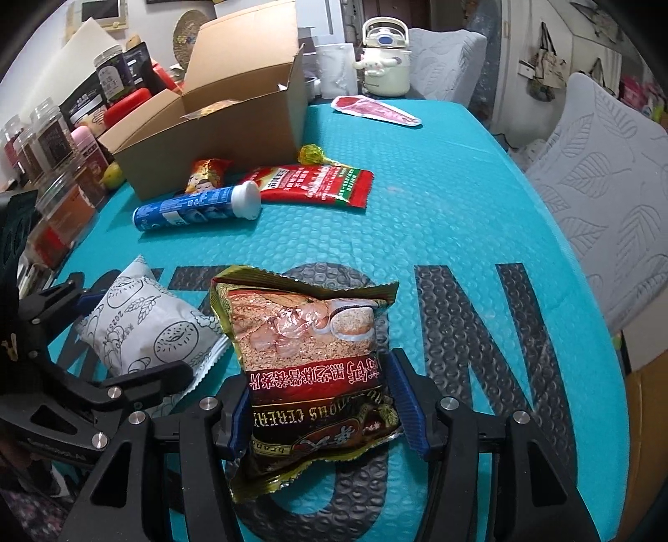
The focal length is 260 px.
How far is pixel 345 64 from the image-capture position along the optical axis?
366 millimetres

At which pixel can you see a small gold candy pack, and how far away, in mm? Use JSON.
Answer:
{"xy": [208, 171], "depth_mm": 219}

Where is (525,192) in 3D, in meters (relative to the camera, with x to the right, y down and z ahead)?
(0.193, -0.090, 0.185)

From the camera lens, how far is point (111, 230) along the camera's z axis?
0.250 metres

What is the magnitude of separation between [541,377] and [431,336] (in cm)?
7.4

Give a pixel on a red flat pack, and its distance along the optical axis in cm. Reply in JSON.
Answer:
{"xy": [316, 183], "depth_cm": 21.2}

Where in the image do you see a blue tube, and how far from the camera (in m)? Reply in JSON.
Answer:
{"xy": [192, 209], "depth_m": 0.195}

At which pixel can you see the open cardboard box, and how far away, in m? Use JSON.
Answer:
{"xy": [233, 129], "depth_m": 0.211}

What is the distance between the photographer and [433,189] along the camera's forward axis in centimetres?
20.7

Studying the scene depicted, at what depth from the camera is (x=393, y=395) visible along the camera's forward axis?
0.311 feet

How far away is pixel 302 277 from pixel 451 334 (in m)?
0.099

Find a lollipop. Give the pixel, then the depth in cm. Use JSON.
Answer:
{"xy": [312, 153], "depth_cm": 22.6}

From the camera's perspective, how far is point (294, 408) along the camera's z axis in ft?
0.268

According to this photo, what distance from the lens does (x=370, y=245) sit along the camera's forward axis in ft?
0.581

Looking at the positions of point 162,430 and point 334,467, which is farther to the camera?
point 334,467

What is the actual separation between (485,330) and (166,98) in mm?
548

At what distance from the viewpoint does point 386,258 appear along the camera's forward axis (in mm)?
169

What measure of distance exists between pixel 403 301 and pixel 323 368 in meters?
0.081

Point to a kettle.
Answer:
[383,58]

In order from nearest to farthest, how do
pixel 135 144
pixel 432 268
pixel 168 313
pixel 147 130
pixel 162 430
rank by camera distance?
1. pixel 162 430
2. pixel 168 313
3. pixel 432 268
4. pixel 135 144
5. pixel 147 130

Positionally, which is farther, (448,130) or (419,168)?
(448,130)

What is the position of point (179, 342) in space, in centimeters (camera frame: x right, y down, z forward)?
(-8.0, 3.1, 11.8)

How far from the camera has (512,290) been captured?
0.453ft
